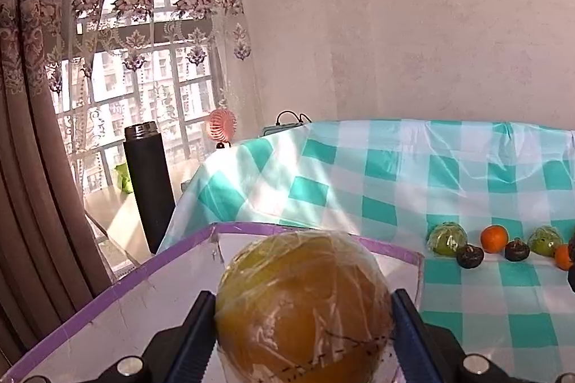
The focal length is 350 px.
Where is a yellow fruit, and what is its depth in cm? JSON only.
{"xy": [304, 322], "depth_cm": 9.1}
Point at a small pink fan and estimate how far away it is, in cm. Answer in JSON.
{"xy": [222, 123], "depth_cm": 88.5}
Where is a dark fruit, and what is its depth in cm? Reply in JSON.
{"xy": [468, 256], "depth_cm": 44.2}
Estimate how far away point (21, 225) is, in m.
0.57
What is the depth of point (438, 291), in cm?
41.3
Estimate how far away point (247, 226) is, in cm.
38.2
